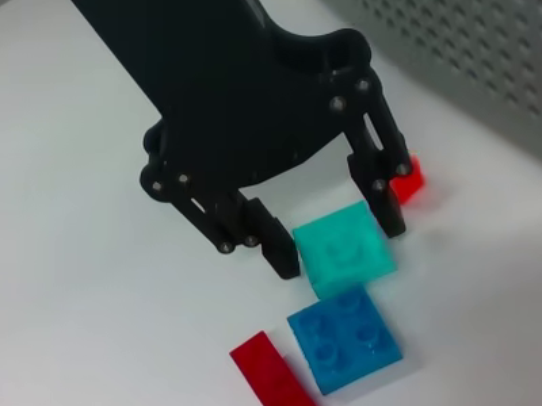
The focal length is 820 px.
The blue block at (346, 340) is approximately 3 cm in width.
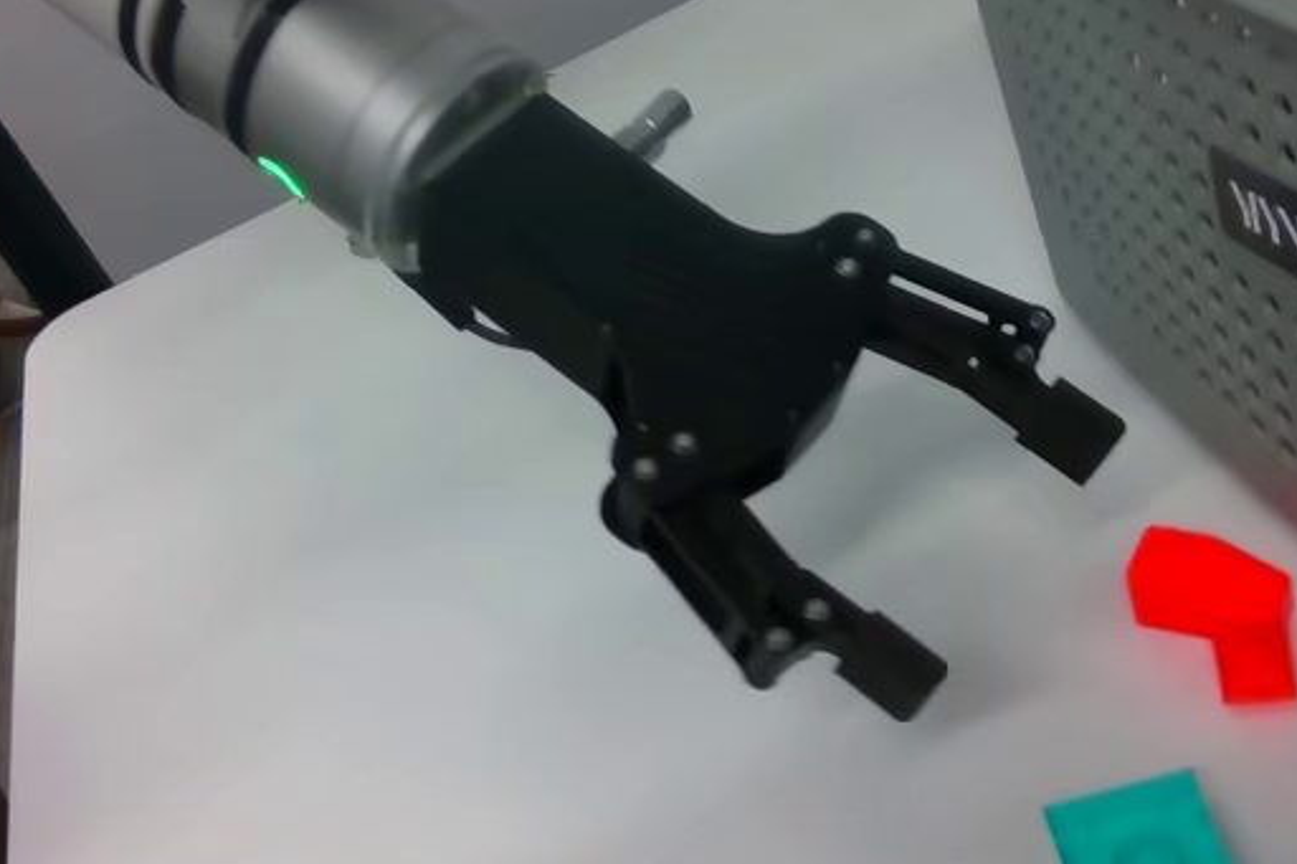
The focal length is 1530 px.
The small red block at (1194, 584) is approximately 2 cm in width.
